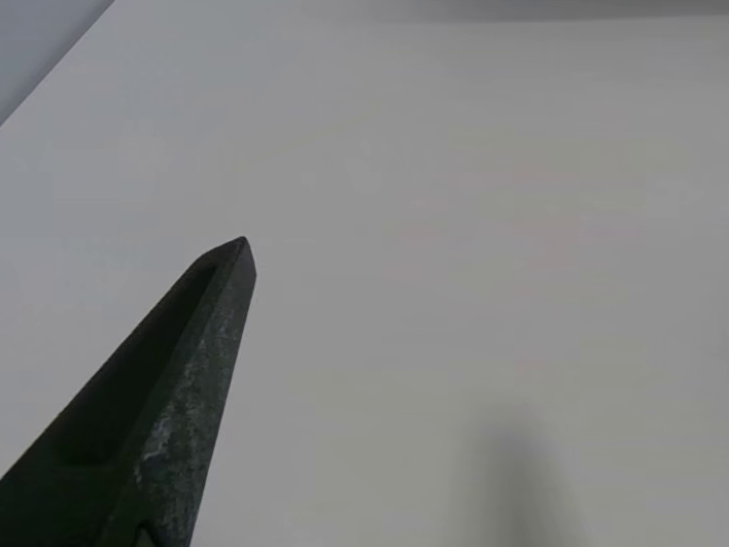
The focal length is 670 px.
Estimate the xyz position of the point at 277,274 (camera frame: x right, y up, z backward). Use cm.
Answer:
(-3.3, 0.0, -26.4)

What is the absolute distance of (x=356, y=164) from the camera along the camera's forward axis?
1.013ft

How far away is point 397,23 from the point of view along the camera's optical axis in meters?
0.409

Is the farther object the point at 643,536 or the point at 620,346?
the point at 620,346

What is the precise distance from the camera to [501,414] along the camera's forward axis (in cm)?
20.6

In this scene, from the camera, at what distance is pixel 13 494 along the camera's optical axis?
0.072 metres

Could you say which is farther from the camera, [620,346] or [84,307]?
[84,307]

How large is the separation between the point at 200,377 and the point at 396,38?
1.109 ft

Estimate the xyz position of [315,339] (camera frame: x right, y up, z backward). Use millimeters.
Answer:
(-16, -23, -238)

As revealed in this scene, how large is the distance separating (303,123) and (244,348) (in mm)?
144

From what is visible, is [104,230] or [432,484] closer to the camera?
[432,484]

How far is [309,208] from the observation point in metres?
0.291

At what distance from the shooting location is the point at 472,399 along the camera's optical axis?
8.33 inches

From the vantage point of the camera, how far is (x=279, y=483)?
201 mm

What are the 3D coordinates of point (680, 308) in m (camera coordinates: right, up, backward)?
(0.112, -0.013, -0.225)

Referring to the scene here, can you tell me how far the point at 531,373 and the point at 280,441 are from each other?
0.083 m

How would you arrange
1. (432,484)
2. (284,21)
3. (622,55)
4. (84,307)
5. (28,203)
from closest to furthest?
(432,484) → (84,307) → (28,203) → (622,55) → (284,21)

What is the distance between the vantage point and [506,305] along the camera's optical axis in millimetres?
238

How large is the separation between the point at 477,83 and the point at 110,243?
7.69 inches

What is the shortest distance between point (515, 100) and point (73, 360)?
231mm

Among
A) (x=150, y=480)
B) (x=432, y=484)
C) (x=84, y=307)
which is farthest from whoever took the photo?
(x=84, y=307)

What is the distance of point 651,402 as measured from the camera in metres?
0.201

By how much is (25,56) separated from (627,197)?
34.6 centimetres
